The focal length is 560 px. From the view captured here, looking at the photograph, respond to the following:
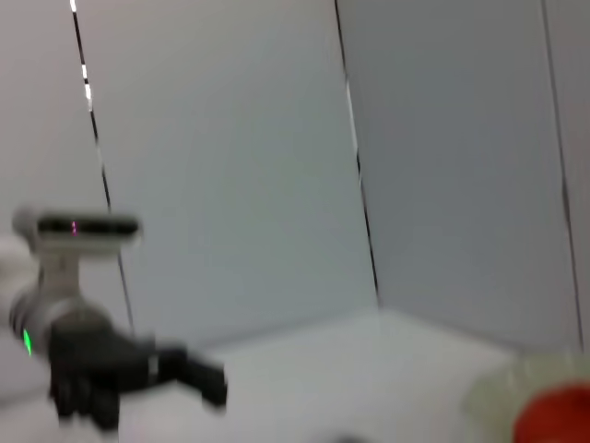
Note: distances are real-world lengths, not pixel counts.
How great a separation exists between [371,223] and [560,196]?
0.384 meters

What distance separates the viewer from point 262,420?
577mm

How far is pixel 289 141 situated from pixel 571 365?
0.535 m

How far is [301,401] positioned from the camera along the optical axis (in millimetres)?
609

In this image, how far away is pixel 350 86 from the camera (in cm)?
90.9

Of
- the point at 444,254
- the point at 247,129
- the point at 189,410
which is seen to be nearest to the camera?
the point at 189,410

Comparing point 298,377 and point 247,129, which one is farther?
point 247,129

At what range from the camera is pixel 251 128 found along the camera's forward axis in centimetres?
86.9

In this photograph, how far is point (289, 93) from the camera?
0.885 m

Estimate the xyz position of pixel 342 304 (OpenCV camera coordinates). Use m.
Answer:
(0.069, 0.136, 0.936)

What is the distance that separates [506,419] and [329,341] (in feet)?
1.237

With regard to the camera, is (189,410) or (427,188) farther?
(427,188)

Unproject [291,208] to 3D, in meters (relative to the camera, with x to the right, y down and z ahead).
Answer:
(-0.015, -0.024, 0.897)

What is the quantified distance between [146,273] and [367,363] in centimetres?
35.5

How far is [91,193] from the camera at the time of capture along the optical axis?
0.800 m

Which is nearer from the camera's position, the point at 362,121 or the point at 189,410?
the point at 189,410

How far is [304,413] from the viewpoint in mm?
578

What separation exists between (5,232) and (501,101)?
0.655 m

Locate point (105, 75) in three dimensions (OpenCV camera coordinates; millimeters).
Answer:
(-278, -210, 799)

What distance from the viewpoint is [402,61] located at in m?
0.773

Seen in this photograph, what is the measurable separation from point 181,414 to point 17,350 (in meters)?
0.289

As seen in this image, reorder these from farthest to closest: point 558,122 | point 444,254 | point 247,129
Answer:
point 247,129
point 444,254
point 558,122

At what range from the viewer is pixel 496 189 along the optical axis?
2.145 ft
